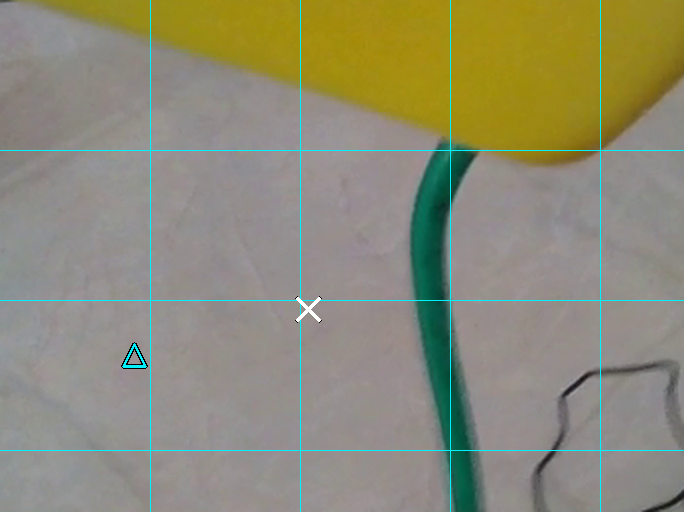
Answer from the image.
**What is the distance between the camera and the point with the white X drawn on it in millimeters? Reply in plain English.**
That's 315 millimetres.

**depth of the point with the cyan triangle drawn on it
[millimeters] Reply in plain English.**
Roughly 302 millimetres.

